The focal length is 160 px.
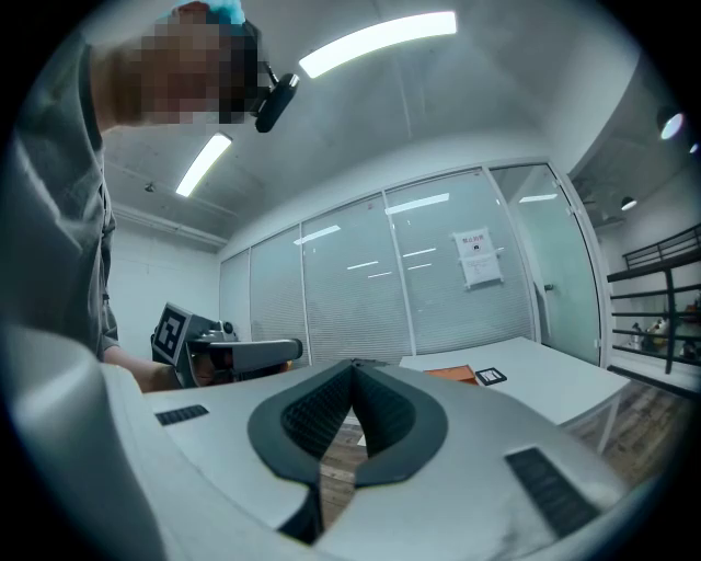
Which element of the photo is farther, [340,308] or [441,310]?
[340,308]

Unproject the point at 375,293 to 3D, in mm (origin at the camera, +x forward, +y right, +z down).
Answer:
(1505, 223, 149)

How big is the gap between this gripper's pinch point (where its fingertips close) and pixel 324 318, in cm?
163.5

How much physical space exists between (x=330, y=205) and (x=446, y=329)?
69.74 inches

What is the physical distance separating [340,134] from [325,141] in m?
0.242

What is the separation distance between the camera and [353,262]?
1.640 m

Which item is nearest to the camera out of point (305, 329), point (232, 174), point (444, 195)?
point (444, 195)

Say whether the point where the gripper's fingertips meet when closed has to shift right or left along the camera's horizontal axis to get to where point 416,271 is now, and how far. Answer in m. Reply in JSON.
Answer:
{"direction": "right", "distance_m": 0.584}

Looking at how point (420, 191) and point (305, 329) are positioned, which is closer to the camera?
point (420, 191)

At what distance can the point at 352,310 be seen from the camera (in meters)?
1.569

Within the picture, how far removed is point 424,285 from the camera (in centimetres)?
135.0

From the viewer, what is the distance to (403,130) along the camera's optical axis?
1.631m

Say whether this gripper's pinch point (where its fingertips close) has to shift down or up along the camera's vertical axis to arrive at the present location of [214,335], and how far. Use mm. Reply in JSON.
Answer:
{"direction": "down", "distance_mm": 20}

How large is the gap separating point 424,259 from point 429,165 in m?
1.030

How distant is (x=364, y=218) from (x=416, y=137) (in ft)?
4.098

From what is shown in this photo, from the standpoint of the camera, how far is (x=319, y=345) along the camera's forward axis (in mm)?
1655

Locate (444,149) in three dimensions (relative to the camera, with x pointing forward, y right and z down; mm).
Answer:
(1404, 1023, -1402)

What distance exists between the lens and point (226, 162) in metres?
2.007

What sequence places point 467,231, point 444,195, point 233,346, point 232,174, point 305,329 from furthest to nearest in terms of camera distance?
1. point 232,174
2. point 305,329
3. point 444,195
4. point 467,231
5. point 233,346

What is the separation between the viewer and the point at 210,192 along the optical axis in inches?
94.00

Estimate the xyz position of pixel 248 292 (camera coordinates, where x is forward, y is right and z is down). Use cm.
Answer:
(227.2, -156.6, 22.9)

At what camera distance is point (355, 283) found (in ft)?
5.242

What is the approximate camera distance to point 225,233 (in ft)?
9.509

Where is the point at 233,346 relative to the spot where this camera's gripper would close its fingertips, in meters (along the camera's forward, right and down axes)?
(0.036, -0.114, 0.019)

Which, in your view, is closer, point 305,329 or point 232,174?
point 305,329

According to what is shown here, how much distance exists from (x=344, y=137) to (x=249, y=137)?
143.1cm

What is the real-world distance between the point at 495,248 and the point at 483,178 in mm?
741
